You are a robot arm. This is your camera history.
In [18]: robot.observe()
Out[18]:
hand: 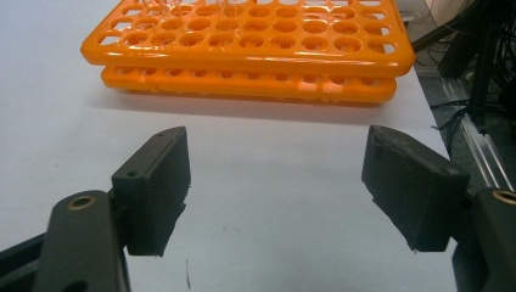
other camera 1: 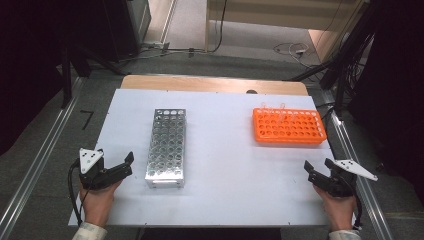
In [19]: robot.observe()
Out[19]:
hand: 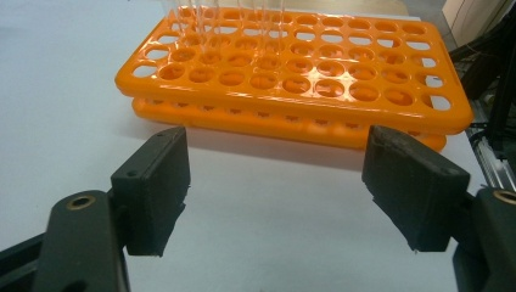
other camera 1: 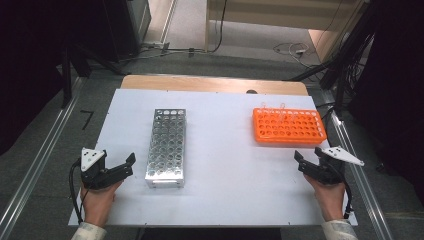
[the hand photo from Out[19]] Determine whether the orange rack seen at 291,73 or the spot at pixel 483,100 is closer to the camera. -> I'd say the orange rack seen at 291,73.
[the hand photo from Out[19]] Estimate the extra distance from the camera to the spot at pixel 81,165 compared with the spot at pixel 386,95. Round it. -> 3 cm more distance.
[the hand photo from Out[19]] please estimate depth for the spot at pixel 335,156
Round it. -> 20 cm or so.
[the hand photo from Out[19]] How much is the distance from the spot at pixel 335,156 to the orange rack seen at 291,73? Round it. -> I'd say 7 cm.
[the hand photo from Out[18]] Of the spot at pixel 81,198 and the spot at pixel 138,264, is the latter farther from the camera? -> yes
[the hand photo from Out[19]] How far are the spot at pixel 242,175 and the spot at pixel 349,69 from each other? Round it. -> Estimated: 11 cm.
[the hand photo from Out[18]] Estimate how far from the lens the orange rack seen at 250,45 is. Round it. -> Estimated at 19 cm.
